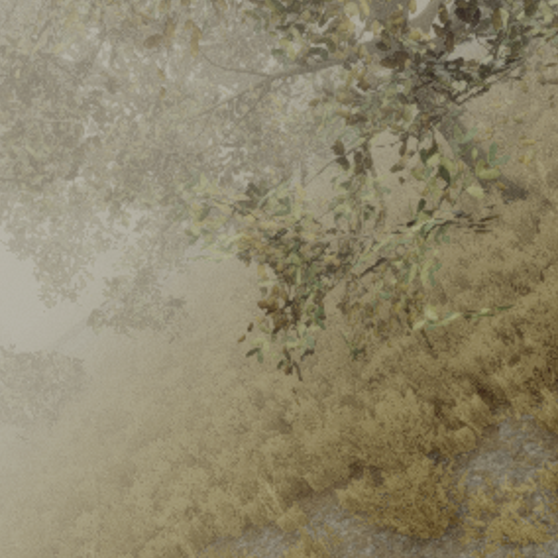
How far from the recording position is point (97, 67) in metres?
14.4

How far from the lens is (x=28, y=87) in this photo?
9.42 m

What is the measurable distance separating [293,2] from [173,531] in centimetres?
597

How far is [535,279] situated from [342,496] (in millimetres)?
3738

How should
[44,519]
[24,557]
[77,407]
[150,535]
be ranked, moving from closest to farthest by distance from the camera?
[150,535]
[24,557]
[44,519]
[77,407]

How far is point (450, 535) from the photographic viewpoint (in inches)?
207

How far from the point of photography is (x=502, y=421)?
627 centimetres

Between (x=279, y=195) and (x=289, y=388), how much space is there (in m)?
2.96

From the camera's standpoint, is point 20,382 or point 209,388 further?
point 20,382

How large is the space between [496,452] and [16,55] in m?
7.43

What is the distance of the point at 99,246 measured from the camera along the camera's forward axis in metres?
15.7

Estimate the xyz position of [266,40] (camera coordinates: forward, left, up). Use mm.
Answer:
(12893, 376, 4291)

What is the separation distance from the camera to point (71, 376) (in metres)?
17.9

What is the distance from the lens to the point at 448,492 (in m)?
5.73

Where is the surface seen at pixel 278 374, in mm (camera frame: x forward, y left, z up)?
(9494, 54, -1488)

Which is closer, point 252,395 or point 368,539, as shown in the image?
point 368,539

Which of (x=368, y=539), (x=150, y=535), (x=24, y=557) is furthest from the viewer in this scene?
(x=24, y=557)

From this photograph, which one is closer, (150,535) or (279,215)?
(279,215)

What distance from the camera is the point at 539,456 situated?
5.49m

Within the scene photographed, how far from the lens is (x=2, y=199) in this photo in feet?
42.6

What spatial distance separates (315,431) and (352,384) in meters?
1.63

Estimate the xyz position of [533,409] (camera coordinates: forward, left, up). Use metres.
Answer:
(5.97, -2.25, -1.24)
